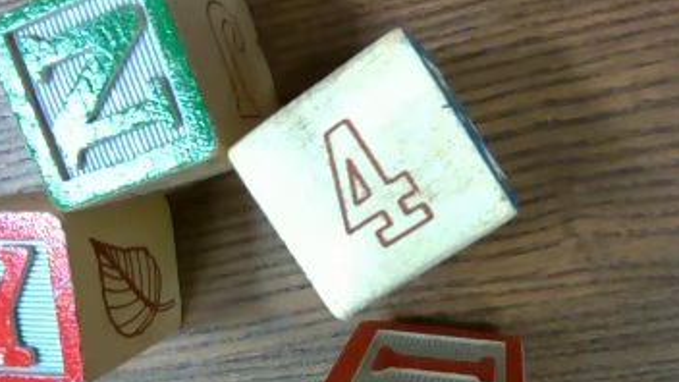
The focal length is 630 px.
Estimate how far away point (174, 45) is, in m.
0.086
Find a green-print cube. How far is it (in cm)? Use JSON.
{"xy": [126, 54], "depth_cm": 8.7}
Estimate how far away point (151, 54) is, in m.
0.087
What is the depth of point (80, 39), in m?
0.088
